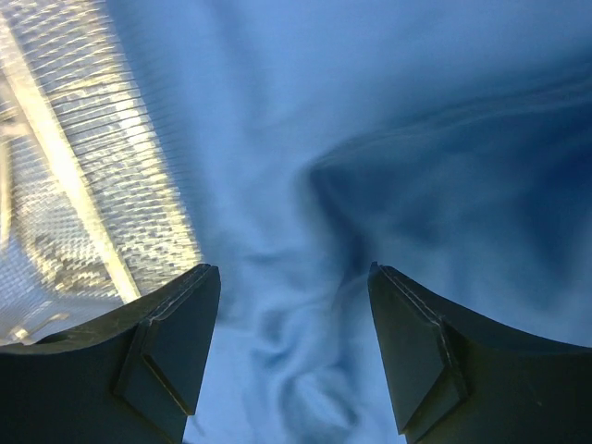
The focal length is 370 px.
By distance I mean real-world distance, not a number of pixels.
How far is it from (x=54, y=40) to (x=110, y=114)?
54mm

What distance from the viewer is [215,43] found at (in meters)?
0.185

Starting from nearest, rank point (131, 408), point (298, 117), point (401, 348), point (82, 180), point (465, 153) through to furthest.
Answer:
point (131, 408), point (401, 348), point (465, 153), point (298, 117), point (82, 180)

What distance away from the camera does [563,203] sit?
0.152m

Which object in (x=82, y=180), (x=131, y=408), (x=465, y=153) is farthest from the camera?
(x=82, y=180)

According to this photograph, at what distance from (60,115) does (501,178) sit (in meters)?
0.280

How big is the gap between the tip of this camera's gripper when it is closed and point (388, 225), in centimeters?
6.8

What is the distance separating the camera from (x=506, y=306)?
18.3 cm

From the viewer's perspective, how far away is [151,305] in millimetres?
94

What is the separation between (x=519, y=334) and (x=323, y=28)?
0.467ft

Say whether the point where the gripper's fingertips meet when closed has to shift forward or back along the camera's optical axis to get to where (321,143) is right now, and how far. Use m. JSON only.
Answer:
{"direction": "forward", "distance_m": 0.036}

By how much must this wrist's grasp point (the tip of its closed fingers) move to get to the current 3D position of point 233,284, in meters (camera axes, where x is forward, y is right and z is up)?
(0.113, -0.041, -0.027)

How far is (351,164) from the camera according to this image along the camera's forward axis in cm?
18.3

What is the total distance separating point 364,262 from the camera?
207 mm

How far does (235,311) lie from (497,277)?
178 mm

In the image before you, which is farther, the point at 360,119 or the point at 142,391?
the point at 360,119

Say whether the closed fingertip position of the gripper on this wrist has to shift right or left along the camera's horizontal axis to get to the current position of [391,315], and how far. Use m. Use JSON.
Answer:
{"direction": "right", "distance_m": 0.034}

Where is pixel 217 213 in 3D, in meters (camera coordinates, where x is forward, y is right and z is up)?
(0.236, -0.049, 0.005)

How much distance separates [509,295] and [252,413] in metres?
0.252

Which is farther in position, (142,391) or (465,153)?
(465,153)

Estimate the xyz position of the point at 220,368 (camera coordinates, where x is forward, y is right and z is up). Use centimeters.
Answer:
(32.0, -6.5, -13.0)

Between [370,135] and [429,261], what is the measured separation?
72mm

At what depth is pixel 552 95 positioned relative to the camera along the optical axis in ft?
0.450

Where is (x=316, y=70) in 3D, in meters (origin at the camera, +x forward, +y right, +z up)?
(0.170, 0.011, 0.070)

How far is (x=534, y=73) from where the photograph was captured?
0.136 metres

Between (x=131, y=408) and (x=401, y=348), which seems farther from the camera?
(x=401, y=348)

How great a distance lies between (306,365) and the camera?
26.9cm
